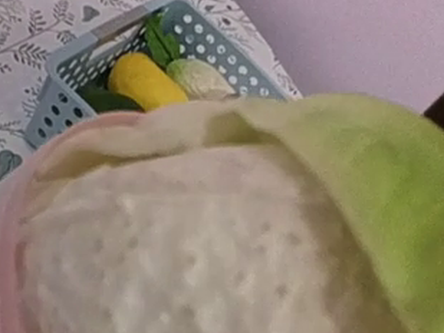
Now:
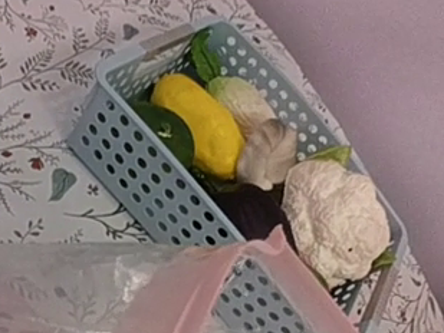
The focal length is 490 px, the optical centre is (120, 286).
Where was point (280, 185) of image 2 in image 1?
hidden
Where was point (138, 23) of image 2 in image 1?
[99, 5]
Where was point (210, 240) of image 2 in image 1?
hidden
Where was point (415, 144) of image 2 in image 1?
hidden
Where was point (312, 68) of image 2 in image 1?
[286, 50]
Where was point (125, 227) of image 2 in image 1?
hidden
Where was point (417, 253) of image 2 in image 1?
hidden
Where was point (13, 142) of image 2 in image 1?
out of view
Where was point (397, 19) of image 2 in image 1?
[372, 0]
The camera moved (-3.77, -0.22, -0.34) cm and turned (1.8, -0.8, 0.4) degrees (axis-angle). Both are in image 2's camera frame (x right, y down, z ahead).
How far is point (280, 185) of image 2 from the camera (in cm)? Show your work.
Match in image 1: hidden, so can't triangulate
Depth by eye ≈ 41.5 cm
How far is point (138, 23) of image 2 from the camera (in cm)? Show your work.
Match in image 1: (99, 5)
Lens distortion: too large to triangulate
Depth by eye ≈ 48.9 cm
